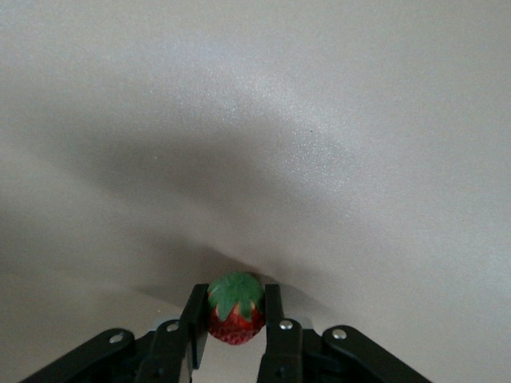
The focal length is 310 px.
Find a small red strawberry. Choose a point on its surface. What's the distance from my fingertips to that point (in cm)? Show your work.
Where the fingertips would meet: pixel (237, 305), depth ≈ 16.4 cm
Small red strawberry: pixel (236, 294), depth ≈ 13.9 cm
Forward = object depth - fingertip depth = 13.9 - 16.4 = -2.5 cm
Right of the fingertips ≈ 0.1 cm
Down from the fingertips ≈ -1.4 cm
Straight-line distance = √(forward² + right² + down²) = √((-2.5)² + 0.1² + (-1.4)²) = 2.9 cm
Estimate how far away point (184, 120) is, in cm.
14.5
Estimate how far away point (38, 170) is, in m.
0.146
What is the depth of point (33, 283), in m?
0.155
